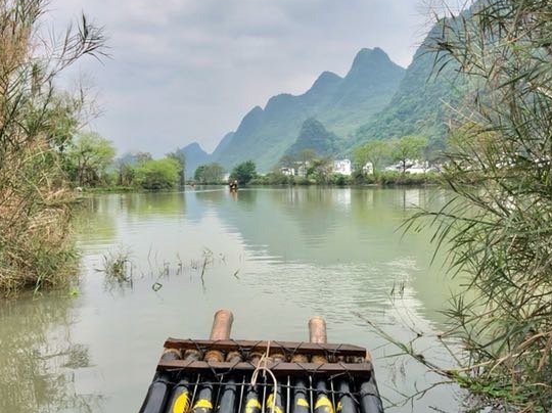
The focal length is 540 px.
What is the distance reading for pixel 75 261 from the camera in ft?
25.9

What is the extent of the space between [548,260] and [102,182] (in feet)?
69.7

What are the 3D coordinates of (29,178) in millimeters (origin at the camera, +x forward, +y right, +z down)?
(6611, -3034, -345)

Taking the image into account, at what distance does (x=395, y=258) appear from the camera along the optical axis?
32.2ft

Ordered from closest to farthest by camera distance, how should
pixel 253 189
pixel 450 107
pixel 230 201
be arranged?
pixel 450 107
pixel 230 201
pixel 253 189

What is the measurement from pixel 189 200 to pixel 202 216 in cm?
1369

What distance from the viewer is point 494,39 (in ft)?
10.6

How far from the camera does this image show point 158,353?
16.1ft

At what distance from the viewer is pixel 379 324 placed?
5.76 metres

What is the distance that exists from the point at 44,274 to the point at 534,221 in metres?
6.12

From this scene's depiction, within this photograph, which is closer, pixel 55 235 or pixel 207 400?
pixel 207 400

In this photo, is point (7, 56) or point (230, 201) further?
point (230, 201)

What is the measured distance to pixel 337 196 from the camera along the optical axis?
115ft

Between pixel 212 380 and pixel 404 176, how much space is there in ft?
140

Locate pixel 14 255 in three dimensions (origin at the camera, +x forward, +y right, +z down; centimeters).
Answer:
(666, -324, 60)

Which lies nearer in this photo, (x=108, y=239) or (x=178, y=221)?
(x=108, y=239)

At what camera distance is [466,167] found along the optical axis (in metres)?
3.33

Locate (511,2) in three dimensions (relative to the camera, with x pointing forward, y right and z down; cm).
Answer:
(284, 122, -106)

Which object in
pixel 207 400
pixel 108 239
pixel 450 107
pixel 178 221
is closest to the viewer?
pixel 207 400

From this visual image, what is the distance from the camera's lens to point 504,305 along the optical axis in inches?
122

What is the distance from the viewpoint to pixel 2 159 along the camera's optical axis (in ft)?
20.7

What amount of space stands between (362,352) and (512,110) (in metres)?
1.60

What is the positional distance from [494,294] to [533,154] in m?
0.79
